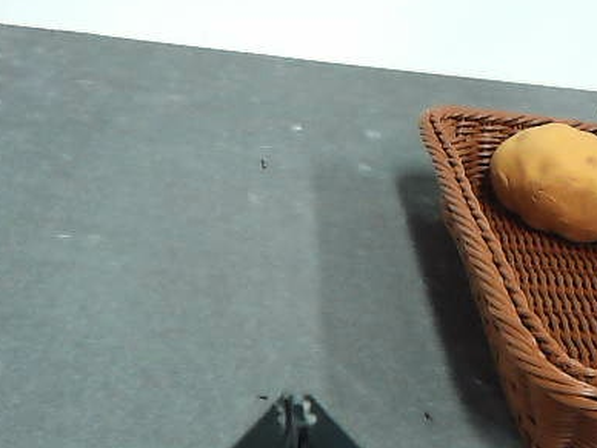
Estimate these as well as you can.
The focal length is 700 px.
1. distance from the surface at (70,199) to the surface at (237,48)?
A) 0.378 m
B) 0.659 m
A
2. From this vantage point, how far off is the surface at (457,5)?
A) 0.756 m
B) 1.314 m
A
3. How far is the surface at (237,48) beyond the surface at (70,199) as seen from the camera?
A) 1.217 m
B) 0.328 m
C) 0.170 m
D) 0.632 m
B
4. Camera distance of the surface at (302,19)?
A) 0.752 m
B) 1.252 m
A
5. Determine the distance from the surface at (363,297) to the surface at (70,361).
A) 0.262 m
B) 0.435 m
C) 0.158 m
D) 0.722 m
C
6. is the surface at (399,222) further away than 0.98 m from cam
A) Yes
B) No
B
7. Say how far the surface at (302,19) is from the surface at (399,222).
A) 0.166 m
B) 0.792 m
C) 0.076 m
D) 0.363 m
D
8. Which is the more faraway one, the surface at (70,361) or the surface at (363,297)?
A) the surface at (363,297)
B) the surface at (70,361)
A
